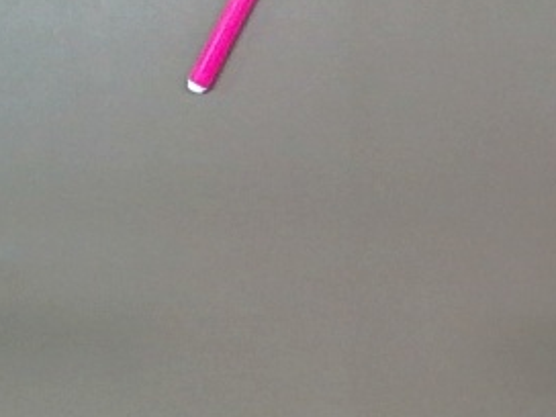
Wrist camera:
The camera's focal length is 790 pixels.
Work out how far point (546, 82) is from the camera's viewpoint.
21.6 inches

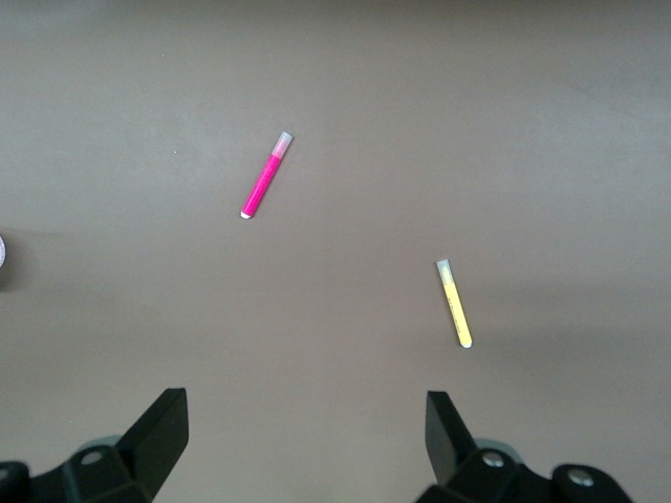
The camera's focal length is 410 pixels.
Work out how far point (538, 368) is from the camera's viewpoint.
23.2 inches

